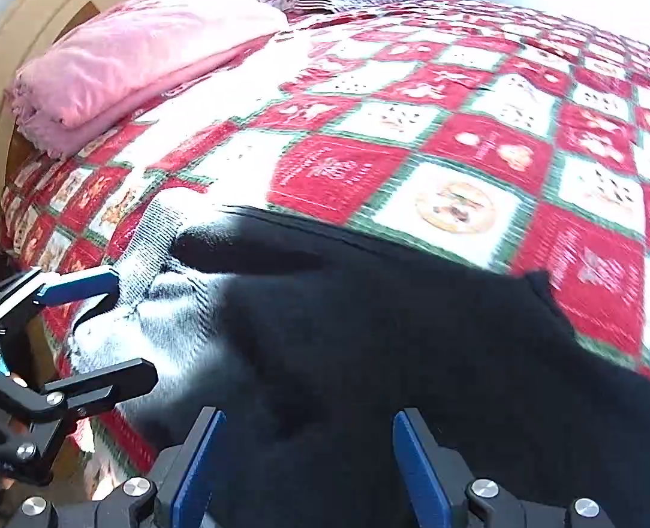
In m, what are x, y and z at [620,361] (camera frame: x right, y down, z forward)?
(0.147, 0.041, 0.133)

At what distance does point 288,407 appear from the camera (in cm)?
15.0

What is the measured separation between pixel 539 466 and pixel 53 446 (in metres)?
0.186

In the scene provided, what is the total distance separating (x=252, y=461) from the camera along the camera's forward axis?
0.461 ft

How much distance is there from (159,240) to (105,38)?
0.563 m

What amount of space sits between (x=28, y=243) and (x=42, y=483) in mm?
481

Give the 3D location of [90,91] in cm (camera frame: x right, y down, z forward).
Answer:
(-37.9, -30.6, 47.7)

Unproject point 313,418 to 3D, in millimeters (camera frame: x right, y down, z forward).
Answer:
(-5, 64, 144)

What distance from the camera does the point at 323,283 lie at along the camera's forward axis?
17.2cm

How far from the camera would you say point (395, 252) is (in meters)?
0.172

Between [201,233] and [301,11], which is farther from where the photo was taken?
[301,11]

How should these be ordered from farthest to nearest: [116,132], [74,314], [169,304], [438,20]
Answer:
1. [438,20]
2. [116,132]
3. [74,314]
4. [169,304]

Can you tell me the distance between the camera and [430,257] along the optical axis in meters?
0.167

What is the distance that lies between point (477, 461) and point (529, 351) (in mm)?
47

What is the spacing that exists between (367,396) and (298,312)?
50 millimetres

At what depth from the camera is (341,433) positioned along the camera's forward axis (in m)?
0.137

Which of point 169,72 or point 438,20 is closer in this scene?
point 169,72

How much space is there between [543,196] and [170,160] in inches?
13.31

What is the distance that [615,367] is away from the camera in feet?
0.356

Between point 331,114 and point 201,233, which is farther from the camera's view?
point 331,114

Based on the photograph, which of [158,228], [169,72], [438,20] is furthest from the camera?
[438,20]

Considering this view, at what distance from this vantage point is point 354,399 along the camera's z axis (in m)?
0.142

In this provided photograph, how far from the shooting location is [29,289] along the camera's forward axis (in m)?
0.180
